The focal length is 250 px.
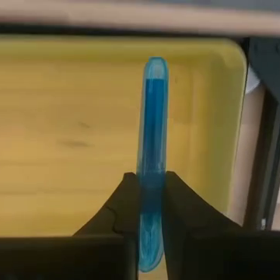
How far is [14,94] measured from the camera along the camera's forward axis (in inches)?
8.46

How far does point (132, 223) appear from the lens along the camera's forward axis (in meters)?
0.063

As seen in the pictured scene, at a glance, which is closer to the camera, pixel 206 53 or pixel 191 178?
pixel 206 53

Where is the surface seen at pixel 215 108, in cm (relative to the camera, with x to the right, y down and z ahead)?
(7.0, -2.9, 24.0)

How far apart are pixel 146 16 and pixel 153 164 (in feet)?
0.550

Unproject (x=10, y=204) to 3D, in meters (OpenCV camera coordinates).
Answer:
(-0.128, 0.064, 0.237)

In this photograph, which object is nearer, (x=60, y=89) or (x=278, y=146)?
(x=60, y=89)

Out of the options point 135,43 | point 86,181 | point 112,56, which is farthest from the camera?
point 86,181

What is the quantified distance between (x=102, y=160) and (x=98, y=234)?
0.192 m

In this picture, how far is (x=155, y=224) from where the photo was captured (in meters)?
0.094

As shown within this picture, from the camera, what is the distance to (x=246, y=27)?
9.53 inches

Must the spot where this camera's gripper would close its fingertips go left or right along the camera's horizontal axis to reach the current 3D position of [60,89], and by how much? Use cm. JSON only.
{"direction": "left", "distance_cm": 7.3}

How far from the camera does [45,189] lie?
0.241 meters

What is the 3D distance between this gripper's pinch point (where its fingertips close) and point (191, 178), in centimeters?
17.0

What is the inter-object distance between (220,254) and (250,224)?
27.0cm

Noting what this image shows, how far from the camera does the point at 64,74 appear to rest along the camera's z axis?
220 millimetres

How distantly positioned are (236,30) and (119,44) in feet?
0.433

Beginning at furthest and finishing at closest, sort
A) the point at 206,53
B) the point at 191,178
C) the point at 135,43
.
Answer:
the point at 191,178 → the point at 206,53 → the point at 135,43

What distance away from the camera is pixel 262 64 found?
0.238 metres

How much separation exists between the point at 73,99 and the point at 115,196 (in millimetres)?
166

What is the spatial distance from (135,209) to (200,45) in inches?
5.88

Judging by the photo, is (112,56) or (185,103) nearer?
(112,56)

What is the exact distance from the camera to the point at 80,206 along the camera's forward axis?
253 millimetres

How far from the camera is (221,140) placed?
0.760ft

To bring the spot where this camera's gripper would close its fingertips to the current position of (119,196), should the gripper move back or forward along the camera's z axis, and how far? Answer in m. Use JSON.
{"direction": "back", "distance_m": 0.030}

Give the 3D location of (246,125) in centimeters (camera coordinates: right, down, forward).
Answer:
(11.1, -1.6, 27.1)

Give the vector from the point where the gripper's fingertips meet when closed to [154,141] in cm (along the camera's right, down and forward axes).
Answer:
(0.4, -1.8, -0.5)
